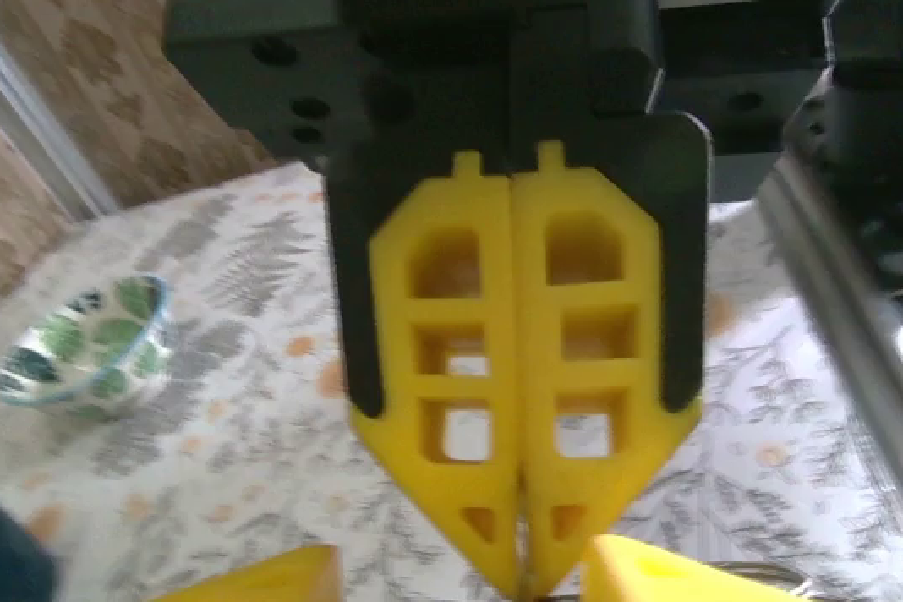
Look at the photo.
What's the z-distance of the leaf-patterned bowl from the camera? 482 mm
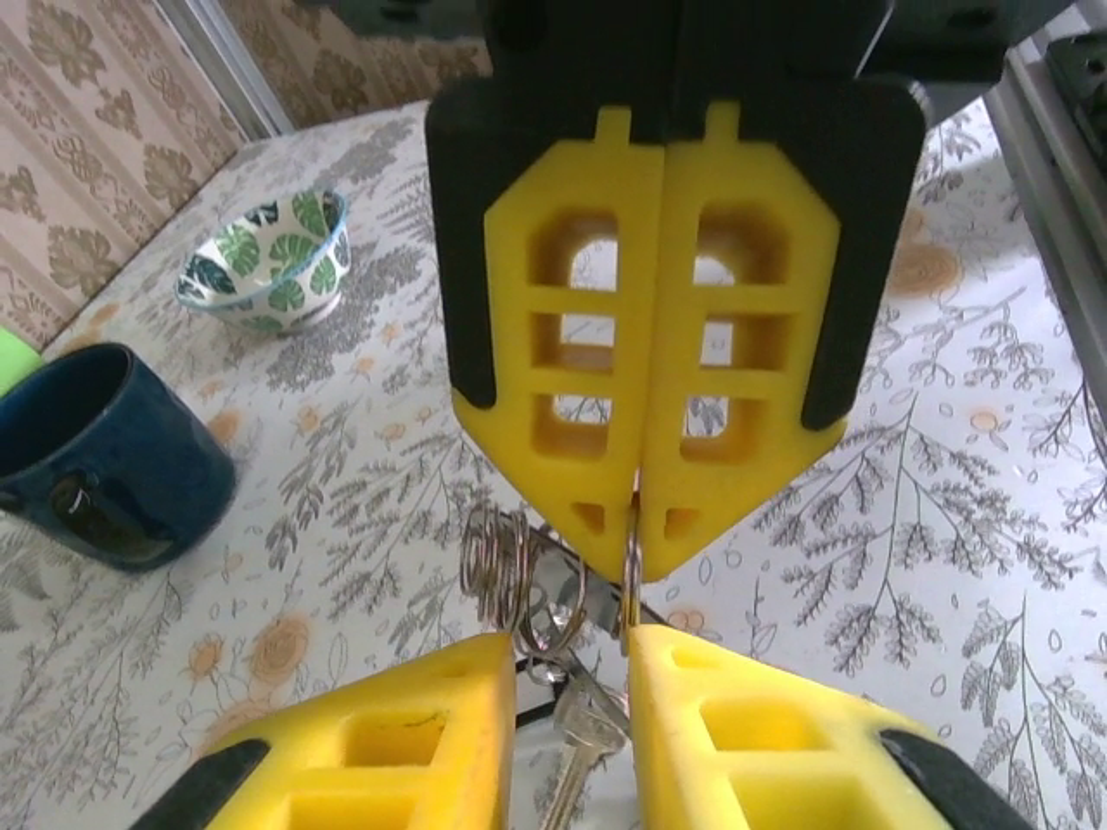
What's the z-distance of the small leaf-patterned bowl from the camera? 396 mm
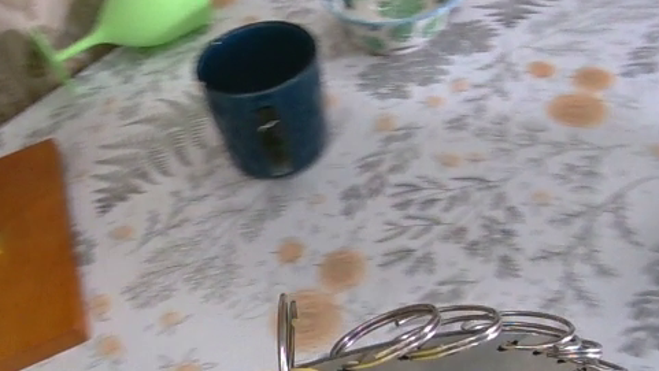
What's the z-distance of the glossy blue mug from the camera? 414 mm
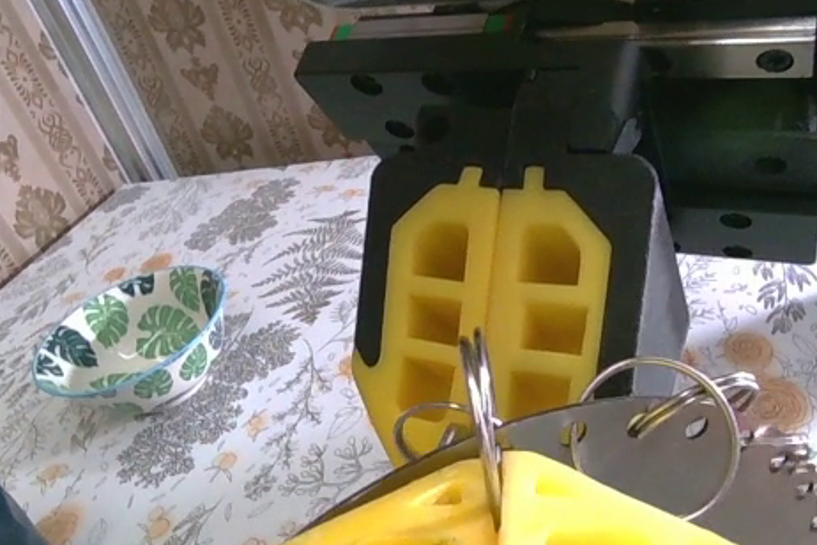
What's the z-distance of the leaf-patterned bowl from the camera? 482 mm
